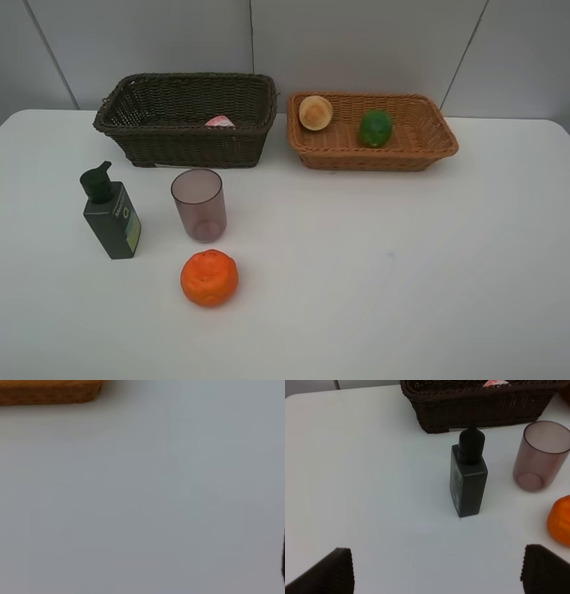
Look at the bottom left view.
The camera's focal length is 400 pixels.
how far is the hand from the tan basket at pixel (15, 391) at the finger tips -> I estimate 42.1 centimetres.
